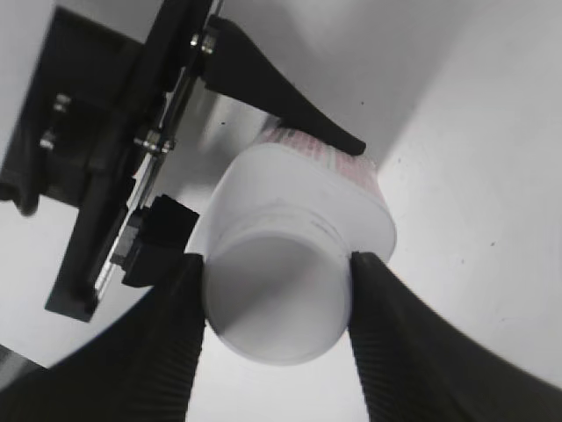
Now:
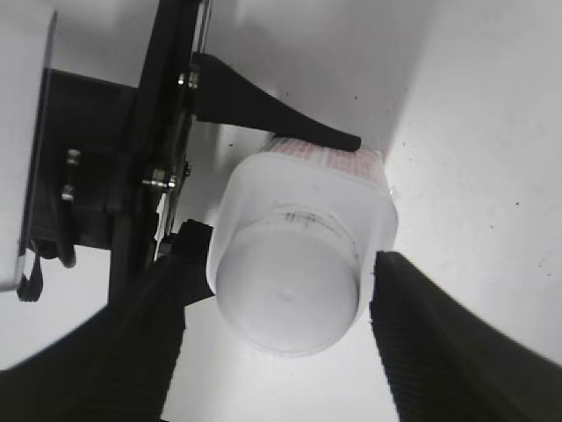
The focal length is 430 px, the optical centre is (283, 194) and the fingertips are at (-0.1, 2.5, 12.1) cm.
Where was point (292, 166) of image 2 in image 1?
[303, 166]
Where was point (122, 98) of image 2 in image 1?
[126, 49]
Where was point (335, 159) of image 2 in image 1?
[342, 165]
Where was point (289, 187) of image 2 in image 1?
[294, 187]
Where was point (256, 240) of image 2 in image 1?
[255, 238]
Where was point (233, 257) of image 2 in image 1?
[225, 252]
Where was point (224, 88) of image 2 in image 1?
[239, 62]
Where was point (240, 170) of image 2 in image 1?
[243, 158]
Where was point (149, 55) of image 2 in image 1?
[165, 8]
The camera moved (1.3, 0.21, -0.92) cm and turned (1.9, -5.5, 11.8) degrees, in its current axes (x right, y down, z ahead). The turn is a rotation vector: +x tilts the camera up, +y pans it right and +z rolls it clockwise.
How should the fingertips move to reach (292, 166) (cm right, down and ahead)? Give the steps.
Same point in image 1: (303, 166)
Lens distortion: small
With the camera's turn undone = (303, 166) rotated by (-1.9, 5.5, -11.8) degrees = (340, 172)
Shift in x = 340 − 292 = 48 px
Pixels from centre = 340 − 283 = 57 px
Depth = (focal length × move right − pixels from centre × move ahead) / shift = (430 × 1.3 − 57 × (-0.92)) / 48 = (559 − (-52.44)) / 48 = 611.44 / 48 = 12.7 cm
Right of the camera = (x − centre x) × depth / focal length = (292 − 283) × 12.7 / 430 = 0.3 cm
Down from the camera = (y − centre y) × depth / focal length = (166 − 194) × 12.7 / 430 = -0.8 cm
Offset = (right, down, depth) − fingertips = (0.3, -0.8, 12.7) − (-0.1, 2.5, 12.1) = (0.4, -3.3, 0.6) cm
Between the fingers? no
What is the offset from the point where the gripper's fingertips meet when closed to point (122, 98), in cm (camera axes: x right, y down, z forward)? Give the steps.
Same point in image 1: (126, 49)
Lens distortion: small
With the camera's turn undone = (126, 49) rotated by (-1.9, 5.5, -11.8) degrees = (149, 98)
Shift in x = 149 − 122 = 27 px
Pixels from centre = 149 − 283 = -134 px
Depth = (focal length × move right − pixels from centre × move ahead) / shift = (430 × 1.3 − (-134) × (-0.92)) / 27 = (559 − 123.28) / 27 = 435.72 / 27 = 16.1 cm
Right of the camera = (x − centre x) × depth / focal length = (122 − 283) × 16.1 / 430 = -6.0 cm
Down from the camera = (y − centre y) × depth / focal length = (98 − 194) × 16.1 / 430 = -3.6 cm
Offset = (right, down, depth) − fingertips = (-6.0, -3.6, 16.1) − (-0.1, 2.5, 12.1) = (-5.9, -6.1, 4.0) cm
Between the fingers? no
